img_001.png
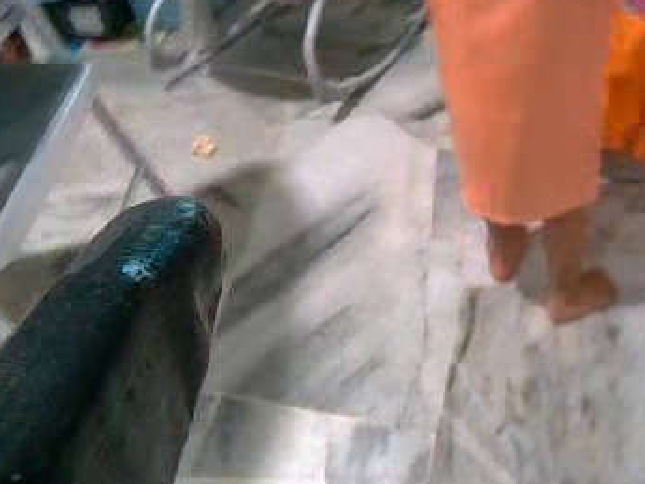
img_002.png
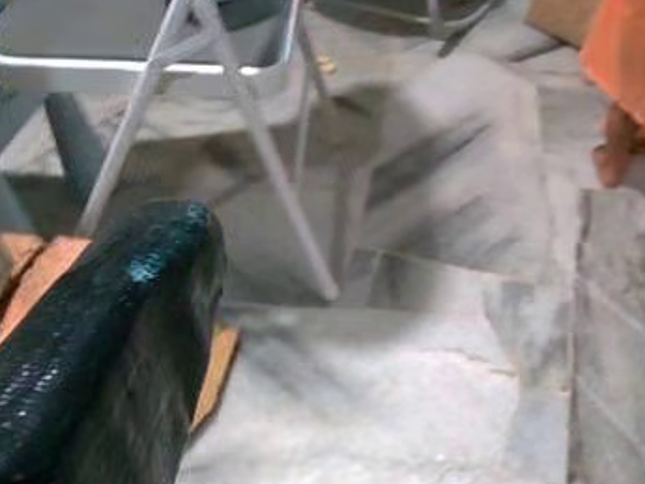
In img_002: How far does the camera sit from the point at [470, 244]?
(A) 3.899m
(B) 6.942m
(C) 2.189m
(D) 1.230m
(D)
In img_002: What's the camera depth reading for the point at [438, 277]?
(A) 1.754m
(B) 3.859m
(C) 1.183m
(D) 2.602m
(C)
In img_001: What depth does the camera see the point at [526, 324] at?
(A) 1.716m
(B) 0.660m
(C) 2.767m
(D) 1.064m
(D)
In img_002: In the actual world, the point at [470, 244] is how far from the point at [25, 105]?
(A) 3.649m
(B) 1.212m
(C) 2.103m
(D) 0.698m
(D)
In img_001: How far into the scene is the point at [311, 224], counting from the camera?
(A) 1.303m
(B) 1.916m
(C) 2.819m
(A)
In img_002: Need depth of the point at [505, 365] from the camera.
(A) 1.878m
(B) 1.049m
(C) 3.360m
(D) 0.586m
(B)
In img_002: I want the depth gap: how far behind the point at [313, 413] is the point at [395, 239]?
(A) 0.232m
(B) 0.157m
(A)
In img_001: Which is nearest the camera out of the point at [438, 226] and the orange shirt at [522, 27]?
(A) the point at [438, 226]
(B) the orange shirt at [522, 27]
(B)
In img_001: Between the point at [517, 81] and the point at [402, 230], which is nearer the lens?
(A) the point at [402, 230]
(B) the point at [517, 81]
(B)
